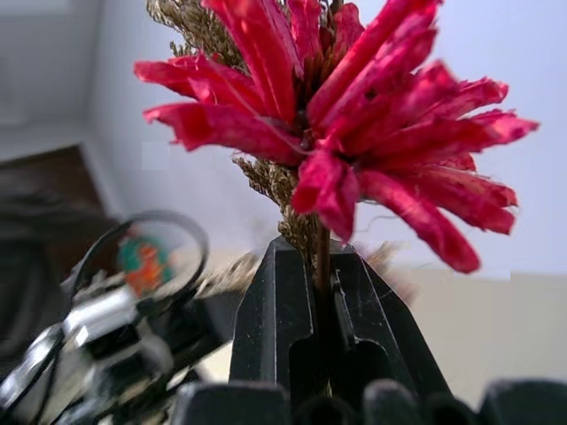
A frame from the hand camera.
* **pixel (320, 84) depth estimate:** 7.6 cm
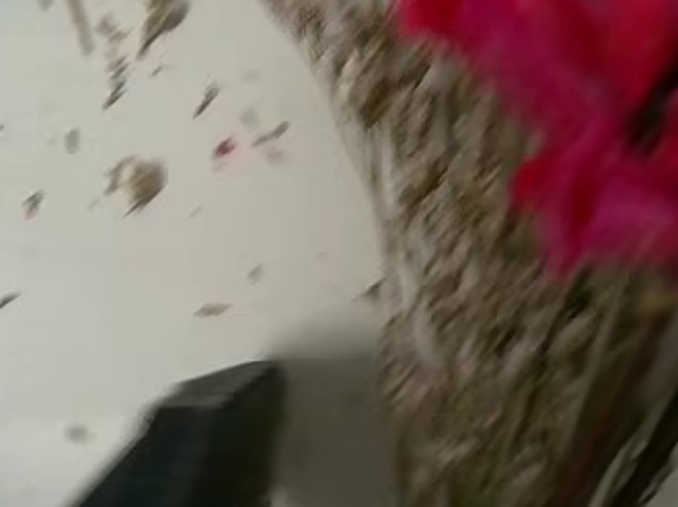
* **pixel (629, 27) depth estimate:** 7.7 cm
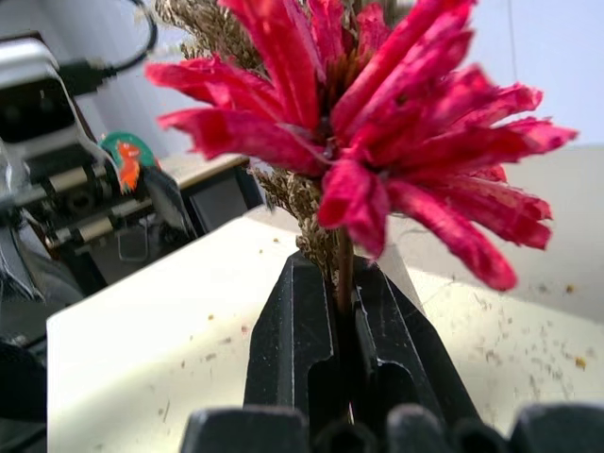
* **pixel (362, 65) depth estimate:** 7.5 cm
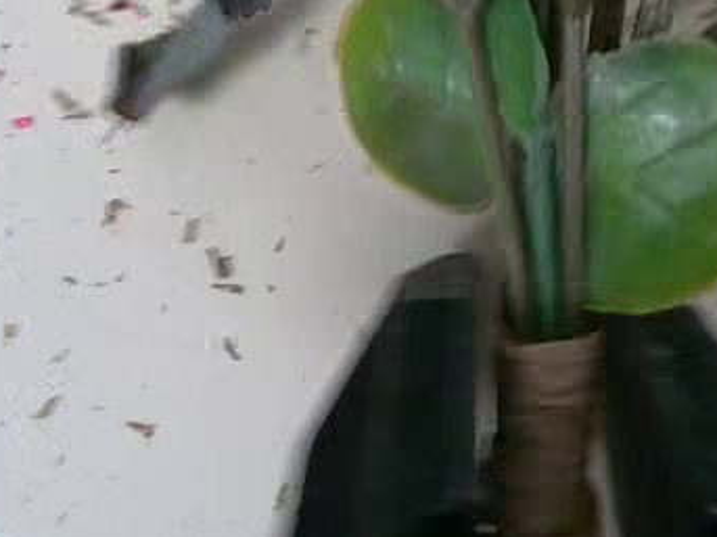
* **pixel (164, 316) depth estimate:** 12.5 cm
